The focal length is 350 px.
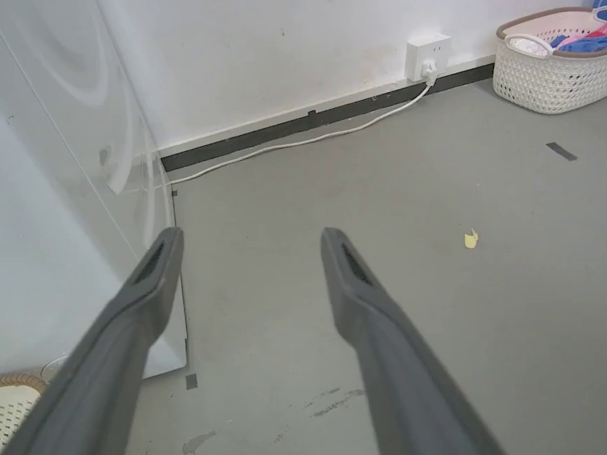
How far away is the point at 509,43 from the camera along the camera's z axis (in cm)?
81.1

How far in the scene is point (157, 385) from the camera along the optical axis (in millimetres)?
478

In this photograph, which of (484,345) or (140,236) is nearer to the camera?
(140,236)

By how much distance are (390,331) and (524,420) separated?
0.475 meters

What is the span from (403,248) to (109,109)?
1.686 ft

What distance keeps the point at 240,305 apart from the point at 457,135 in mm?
611

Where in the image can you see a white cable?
(301, 141)

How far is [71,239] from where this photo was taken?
0.848ft

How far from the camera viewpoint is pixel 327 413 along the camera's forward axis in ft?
1.486

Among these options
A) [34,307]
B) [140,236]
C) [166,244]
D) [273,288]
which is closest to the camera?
[166,244]

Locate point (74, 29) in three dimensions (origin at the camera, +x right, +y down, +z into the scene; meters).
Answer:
(-0.275, -0.241, 0.365)

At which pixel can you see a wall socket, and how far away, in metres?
(427, 57), 0.844 metres

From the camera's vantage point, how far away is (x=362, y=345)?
0.282 feet

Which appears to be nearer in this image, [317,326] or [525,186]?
[317,326]

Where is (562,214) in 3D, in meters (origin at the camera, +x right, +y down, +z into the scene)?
(0.434, -0.023, 0.649)

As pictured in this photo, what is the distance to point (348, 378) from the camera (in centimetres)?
48.3

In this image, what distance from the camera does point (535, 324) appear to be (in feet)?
1.714

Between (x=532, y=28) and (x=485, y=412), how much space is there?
0.887 meters

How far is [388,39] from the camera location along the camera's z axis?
0.814m
